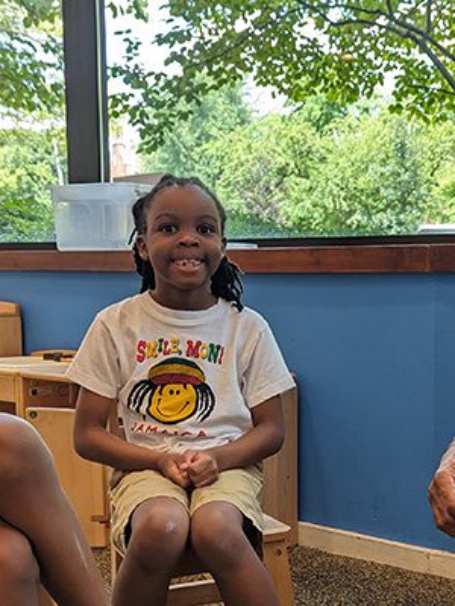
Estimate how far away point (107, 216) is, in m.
2.51
